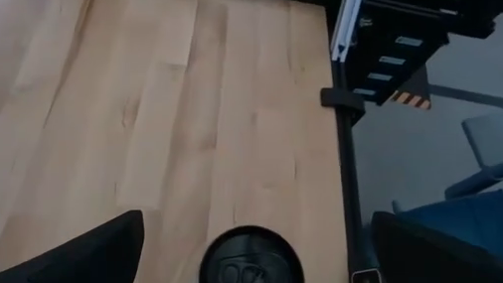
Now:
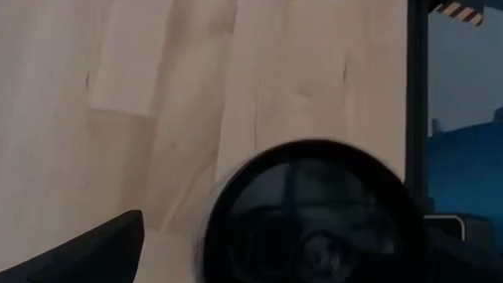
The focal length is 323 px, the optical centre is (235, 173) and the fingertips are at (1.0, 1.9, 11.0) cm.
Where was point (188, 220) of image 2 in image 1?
out of view
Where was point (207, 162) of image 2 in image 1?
[200, 241]
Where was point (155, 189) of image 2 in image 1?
[164, 261]
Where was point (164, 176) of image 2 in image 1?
[170, 251]
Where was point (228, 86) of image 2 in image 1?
[213, 185]
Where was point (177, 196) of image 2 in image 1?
[179, 265]
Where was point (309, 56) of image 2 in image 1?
[270, 160]
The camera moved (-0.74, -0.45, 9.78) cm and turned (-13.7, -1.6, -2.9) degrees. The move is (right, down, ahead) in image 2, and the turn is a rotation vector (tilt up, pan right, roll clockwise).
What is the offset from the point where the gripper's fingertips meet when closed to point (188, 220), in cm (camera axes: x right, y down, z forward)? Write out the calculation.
Match in image 1: out of view, so can't triangulate
Depth by eye ≈ 22.2 cm
Right of the camera = (x - centre x) × depth / focal length = (188 - 235) × 22.2 / 323 = -3.2 cm
Down from the camera = (y - centre y) × depth / focal length = (220 - 173) × 22.2 / 323 = 3.2 cm
From the fingertips = (right, down, depth) - fingertips = (-3.2, 3.2, 22.2) - (1.0, 1.9, 11.0) = (-4.2, 1.3, 11.2) cm
Between the fingers? no
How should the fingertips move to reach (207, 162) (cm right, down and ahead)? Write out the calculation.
Match in image 1: (200, 241)
Lens distortion: small
With the camera's turn undone = (200, 241) rotated by (13.7, 1.6, 2.9) degrees = (208, 161)
Shift in x = 208 - 207 = 1 px, too small to triangulate
Depth by eye ≈ 23.0 cm
Right of the camera = (x - centre x) × depth / focal length = (207 - 235) × 23.0 / 323 = -2.0 cm
Down from the camera = (y - centre y) × depth / focal length = (162 - 173) × 23.0 / 323 = -0.8 cm
From the fingertips = (right, down, depth) - fingertips = (-2.0, -0.8, 23.0) - (1.0, 1.9, 11.0) = (-3.0, -2.7, 12.0) cm
Between the fingers? no
